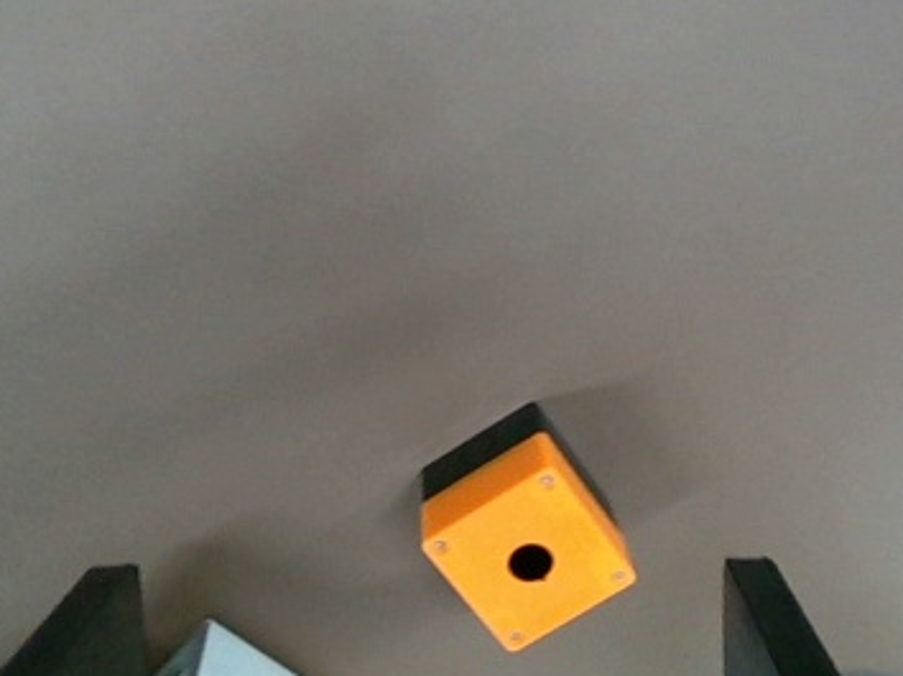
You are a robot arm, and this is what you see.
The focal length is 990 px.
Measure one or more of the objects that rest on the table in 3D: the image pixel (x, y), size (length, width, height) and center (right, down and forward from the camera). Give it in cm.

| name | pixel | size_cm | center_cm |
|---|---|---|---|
| orange box | [508, 519] | [8.3, 8.0, 6.1] | [3.7, 8.6, 49.8] |

